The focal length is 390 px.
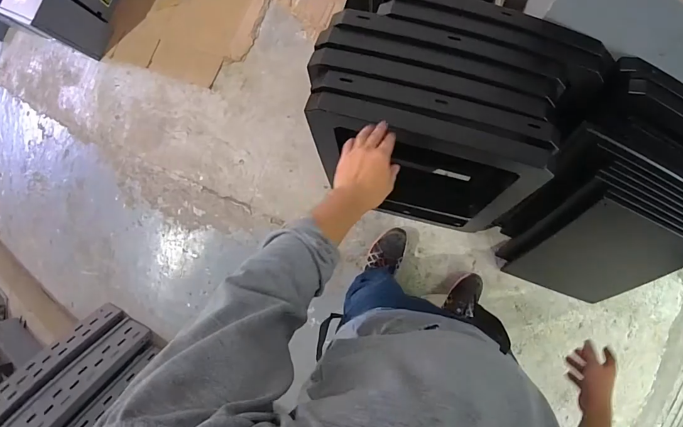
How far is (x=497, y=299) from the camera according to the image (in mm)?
1294

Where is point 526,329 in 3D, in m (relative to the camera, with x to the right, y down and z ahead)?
(0.671, 0.457, 1.302)

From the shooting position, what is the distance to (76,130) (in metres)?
1.537

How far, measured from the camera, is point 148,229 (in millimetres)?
1443

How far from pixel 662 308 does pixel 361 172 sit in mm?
1543

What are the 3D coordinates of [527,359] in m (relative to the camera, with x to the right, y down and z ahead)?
(0.682, 0.586, 1.297)

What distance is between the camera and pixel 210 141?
1428 mm

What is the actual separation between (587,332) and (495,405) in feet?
4.328

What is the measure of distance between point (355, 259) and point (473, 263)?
0.413 m

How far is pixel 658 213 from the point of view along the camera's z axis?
0.715 meters

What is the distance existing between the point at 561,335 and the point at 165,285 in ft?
5.174

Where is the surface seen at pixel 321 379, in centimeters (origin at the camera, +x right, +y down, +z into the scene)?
(-2.9, 18.0, 39.5)

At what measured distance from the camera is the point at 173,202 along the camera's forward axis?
4.723 feet

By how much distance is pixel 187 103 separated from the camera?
1.440 meters

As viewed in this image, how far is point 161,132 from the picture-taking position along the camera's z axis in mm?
1453

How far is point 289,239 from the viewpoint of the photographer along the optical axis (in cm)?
44.4

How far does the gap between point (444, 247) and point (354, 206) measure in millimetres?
877
